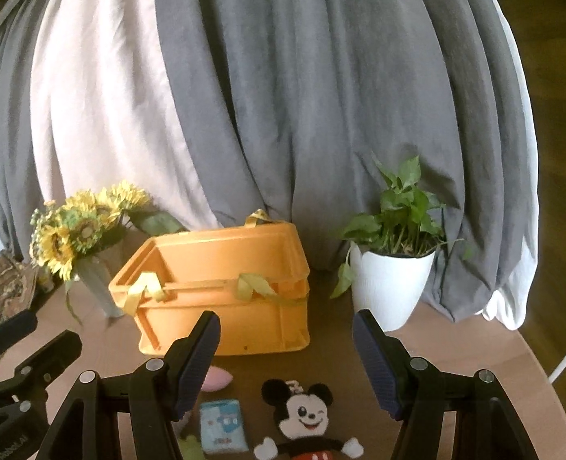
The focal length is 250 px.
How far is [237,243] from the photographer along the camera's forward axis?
1.519ft

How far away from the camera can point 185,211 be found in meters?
0.509

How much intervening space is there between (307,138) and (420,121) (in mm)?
186

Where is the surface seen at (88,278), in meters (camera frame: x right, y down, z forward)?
(-0.374, 0.085, 0.368)

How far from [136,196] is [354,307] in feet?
1.485

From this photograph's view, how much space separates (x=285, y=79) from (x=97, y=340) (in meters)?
0.618

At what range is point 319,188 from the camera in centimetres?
42.3

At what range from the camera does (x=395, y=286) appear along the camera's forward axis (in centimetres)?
32.9

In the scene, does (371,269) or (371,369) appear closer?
(371,369)

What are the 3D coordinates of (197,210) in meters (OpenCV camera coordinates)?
(-0.189, -0.046, 0.537)

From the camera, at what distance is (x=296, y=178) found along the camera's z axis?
0.435 meters

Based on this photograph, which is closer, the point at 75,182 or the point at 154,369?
the point at 154,369

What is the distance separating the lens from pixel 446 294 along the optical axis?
398 mm

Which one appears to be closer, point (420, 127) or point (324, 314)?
point (420, 127)

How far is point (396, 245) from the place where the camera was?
35.0 cm

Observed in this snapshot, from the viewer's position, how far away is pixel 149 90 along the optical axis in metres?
0.424

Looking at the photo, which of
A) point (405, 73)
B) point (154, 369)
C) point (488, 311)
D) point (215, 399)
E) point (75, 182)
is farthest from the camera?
point (75, 182)

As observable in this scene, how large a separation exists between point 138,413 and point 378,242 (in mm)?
329

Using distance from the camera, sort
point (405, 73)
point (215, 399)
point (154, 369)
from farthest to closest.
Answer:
point (405, 73) > point (215, 399) > point (154, 369)

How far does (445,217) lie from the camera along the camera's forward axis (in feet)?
1.270

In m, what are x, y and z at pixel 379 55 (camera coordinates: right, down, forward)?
(0.160, -0.296, 0.325)

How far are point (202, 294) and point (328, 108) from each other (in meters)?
0.328

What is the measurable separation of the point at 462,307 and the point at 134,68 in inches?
31.28
